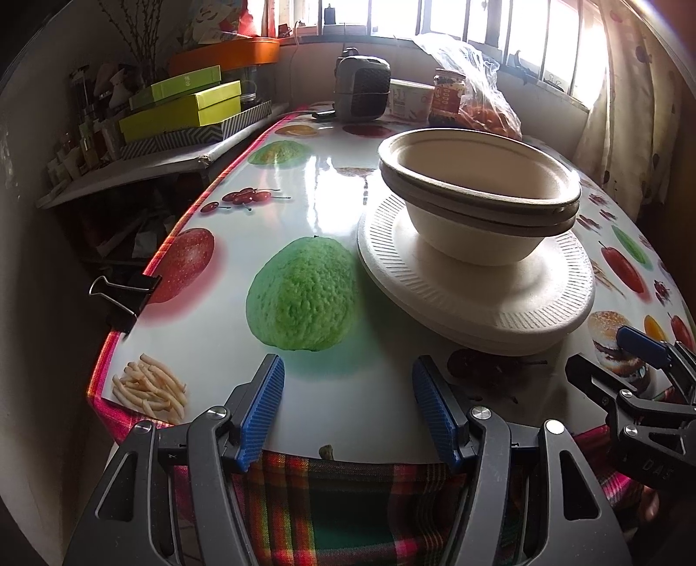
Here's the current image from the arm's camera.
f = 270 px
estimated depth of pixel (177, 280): 16.4cm
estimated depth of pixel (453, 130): 17.6cm
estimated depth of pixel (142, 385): 11.2cm
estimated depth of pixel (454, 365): 12.9cm
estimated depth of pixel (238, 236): 19.5cm
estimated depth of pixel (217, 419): 7.2cm
